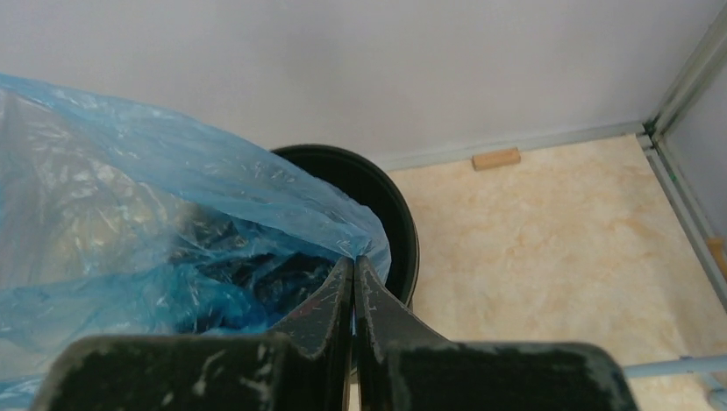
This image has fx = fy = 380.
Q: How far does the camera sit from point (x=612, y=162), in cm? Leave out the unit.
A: 60.8
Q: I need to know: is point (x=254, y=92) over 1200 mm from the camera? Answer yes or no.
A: no
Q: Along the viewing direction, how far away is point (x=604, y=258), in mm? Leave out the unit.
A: 539
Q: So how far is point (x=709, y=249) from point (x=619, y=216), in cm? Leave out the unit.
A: 11.8
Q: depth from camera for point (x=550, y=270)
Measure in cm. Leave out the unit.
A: 54.7
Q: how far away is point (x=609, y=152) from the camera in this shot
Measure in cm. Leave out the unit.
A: 61.8
